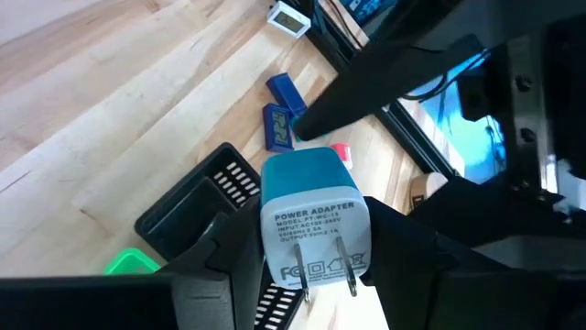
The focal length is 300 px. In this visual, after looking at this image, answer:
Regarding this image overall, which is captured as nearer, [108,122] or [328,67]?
[108,122]

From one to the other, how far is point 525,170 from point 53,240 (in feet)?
0.974

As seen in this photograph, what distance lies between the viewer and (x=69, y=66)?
266 mm

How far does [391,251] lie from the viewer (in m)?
0.080

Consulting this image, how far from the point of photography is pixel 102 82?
0.918ft

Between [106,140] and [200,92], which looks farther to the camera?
[200,92]

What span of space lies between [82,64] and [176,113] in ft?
0.301

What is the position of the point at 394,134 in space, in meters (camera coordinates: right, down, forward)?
(0.202, -0.057, 0.589)

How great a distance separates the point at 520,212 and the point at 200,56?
1.155 ft

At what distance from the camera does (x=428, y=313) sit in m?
0.064

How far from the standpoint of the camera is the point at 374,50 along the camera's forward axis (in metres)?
0.090

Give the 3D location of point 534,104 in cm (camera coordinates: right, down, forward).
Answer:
(8.7, -2.1, 10.5)

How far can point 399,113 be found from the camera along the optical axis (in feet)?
1.969

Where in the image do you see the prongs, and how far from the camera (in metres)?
(345, 263), 0.087 metres

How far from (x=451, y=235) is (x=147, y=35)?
1.149 ft

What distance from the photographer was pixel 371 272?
9.5 centimetres

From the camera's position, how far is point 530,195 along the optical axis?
11.8cm

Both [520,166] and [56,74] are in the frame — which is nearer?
[520,166]
